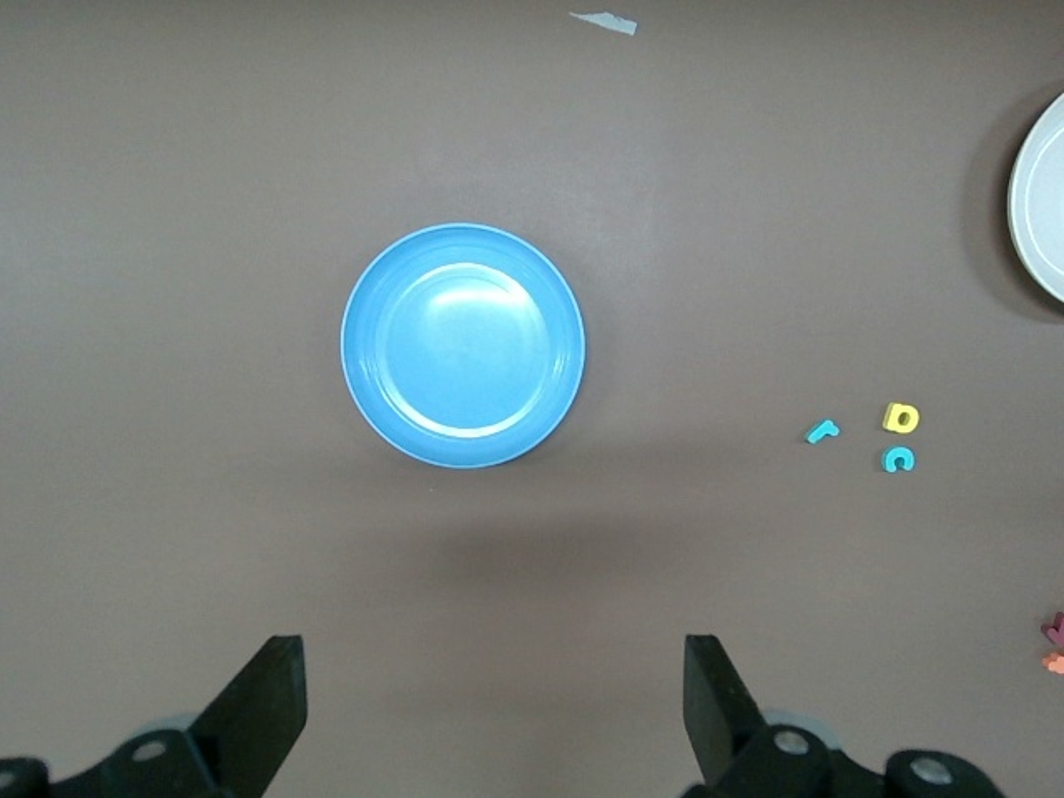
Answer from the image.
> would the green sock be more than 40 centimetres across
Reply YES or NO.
The camera can't see the green sock from here.
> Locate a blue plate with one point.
x=464, y=346
